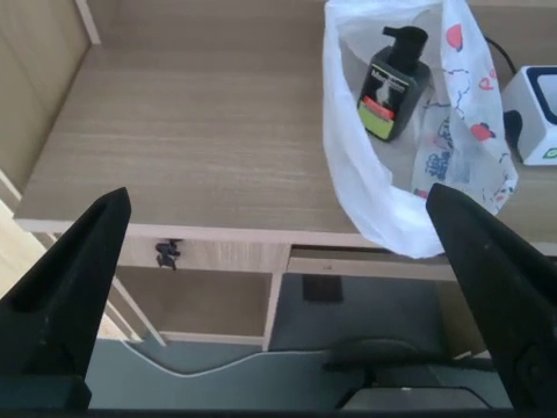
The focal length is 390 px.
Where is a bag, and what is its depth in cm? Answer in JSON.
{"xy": [448, 151], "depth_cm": 46.9}
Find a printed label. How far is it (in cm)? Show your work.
Location: (384, 88)
Opposite edges: (361, 95), (398, 109)
Apparent size = √((398 − 361)² + (109 − 95)²) = 40 px
Actual size ≈ 4.8 cm
Depth = focal length × actual size ÷ apparent size = 390 × 4.8 ÷ 40 = 46.8 cm
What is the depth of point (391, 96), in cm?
44.1
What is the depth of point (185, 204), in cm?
44.0
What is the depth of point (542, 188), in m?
0.457
